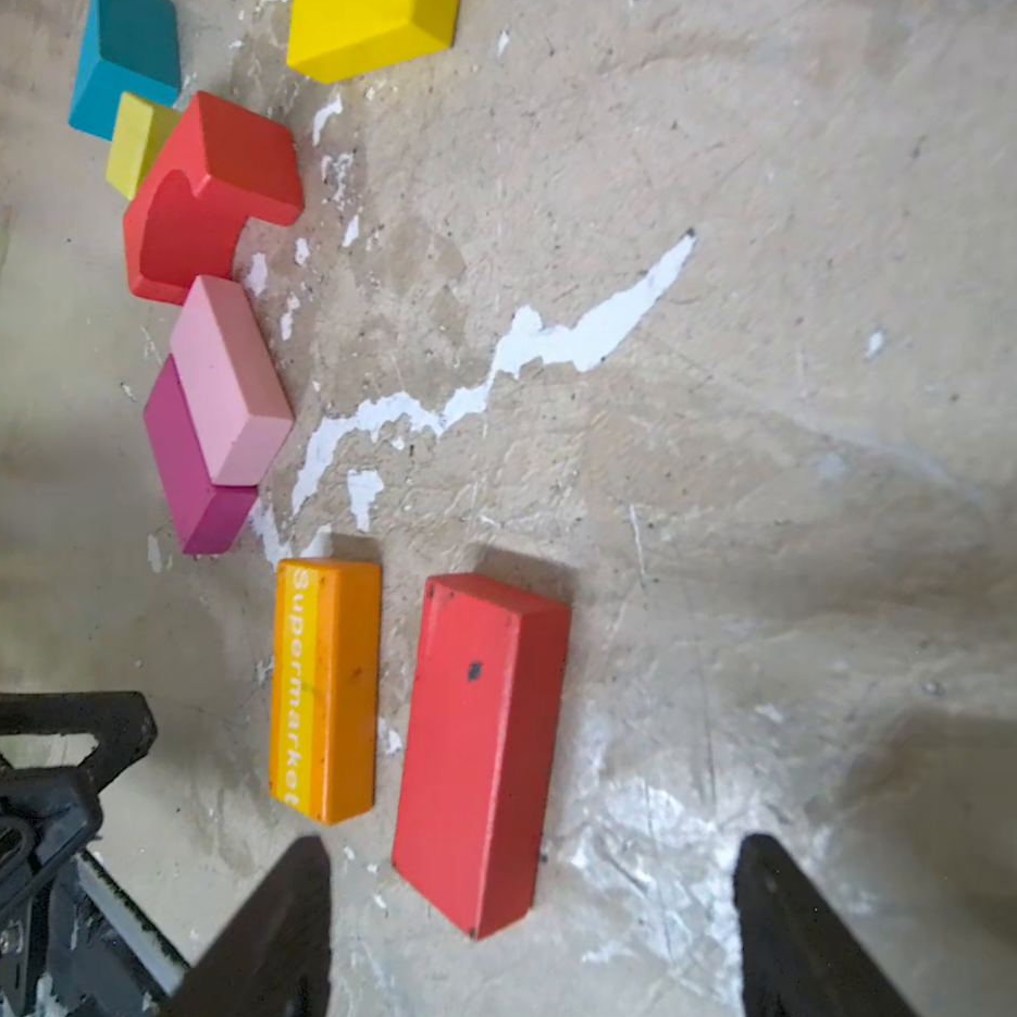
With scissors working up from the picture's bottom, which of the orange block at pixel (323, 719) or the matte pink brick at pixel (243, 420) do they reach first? The orange block
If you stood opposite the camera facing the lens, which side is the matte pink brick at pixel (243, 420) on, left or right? Right
